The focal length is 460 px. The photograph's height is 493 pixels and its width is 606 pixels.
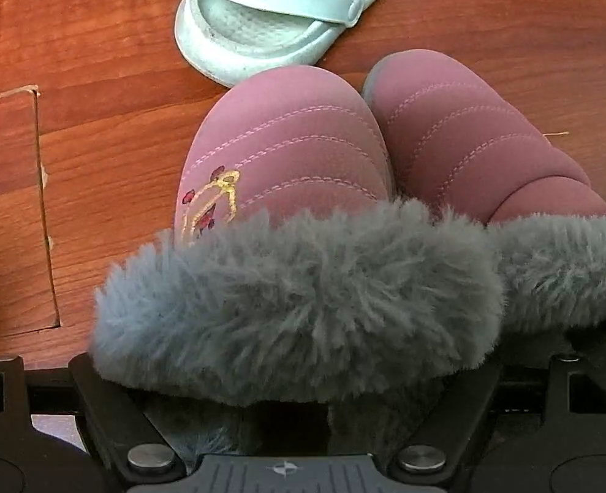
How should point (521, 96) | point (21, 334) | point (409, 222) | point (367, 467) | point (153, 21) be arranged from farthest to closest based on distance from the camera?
point (521, 96), point (153, 21), point (21, 334), point (409, 222), point (367, 467)

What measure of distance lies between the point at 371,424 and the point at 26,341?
0.154 metres

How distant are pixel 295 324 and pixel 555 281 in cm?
7.3

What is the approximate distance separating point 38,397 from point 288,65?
0.530 feet

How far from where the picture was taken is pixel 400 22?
241 millimetres

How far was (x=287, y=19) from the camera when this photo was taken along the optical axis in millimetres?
184

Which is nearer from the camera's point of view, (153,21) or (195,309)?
(195,309)

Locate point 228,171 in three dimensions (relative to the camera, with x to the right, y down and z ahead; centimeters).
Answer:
(-2.4, -2.4, 14.3)

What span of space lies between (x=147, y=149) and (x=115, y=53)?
0.195 feet

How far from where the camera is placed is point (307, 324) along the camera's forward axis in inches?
3.00

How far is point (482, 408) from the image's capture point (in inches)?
3.02

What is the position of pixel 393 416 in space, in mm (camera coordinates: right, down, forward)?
(19, 36, 92)

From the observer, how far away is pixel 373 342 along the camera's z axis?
7.7 centimetres

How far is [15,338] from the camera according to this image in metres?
0.169

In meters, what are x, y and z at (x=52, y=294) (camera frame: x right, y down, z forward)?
(-0.107, 0.022, 0.177)

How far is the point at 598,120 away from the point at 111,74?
301mm

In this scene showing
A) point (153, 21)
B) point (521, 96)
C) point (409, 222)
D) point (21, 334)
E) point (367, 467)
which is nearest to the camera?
point (367, 467)

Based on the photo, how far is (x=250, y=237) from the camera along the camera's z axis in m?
0.084

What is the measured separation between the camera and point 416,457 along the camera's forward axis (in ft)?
0.208

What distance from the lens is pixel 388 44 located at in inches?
9.27

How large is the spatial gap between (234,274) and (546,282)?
79 mm

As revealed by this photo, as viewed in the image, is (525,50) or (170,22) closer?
(170,22)

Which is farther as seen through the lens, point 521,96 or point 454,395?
point 521,96
